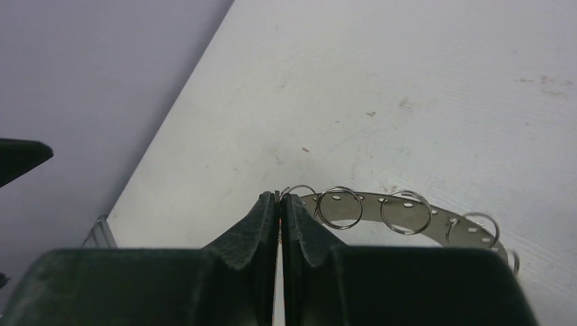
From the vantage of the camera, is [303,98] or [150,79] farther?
[150,79]

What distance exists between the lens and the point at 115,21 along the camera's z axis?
21.09 inches

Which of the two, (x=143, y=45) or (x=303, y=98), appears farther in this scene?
(x=143, y=45)

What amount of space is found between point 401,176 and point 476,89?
0.109 metres

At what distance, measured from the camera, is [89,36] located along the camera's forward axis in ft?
1.707

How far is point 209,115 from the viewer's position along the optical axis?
543 mm

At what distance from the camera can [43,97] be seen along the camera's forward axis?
1.678ft

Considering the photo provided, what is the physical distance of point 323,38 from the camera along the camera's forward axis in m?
0.435

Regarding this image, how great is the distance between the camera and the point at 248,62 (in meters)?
0.531

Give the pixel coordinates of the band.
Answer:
(408, 212)

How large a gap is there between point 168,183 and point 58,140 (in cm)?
22.6

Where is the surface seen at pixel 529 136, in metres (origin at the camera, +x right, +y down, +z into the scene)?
(0.203, -0.022, 0.243)

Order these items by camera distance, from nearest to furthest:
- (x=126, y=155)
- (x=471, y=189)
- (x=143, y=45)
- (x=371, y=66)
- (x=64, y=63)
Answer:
(x=471, y=189) → (x=371, y=66) → (x=64, y=63) → (x=143, y=45) → (x=126, y=155)

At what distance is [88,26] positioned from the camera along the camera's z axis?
513 mm

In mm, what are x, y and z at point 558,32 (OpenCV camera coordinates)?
(240, -114, 257)

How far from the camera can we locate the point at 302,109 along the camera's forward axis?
41.0 cm

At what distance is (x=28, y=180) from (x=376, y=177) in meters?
0.623

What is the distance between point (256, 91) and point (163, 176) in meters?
0.250
